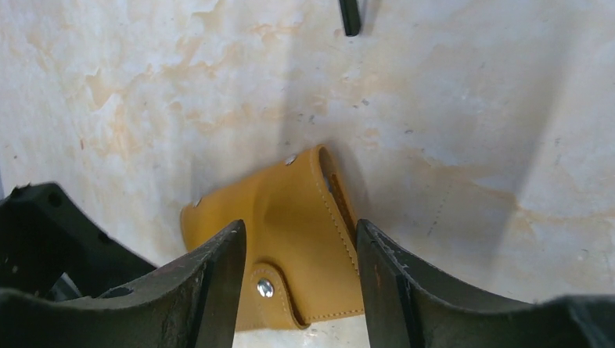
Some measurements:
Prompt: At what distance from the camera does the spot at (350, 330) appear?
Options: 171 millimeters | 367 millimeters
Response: 171 millimeters

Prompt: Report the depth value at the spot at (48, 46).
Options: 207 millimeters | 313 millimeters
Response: 313 millimeters

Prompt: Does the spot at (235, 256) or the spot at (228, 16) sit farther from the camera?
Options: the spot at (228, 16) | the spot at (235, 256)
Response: the spot at (228, 16)

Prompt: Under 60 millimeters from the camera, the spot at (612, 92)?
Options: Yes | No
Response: No

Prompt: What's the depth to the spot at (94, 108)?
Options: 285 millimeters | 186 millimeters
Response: 285 millimeters

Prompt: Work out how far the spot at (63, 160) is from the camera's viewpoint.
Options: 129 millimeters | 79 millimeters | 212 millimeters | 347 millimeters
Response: 347 millimeters

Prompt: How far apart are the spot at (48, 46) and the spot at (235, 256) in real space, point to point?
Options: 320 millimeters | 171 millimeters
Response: 320 millimeters

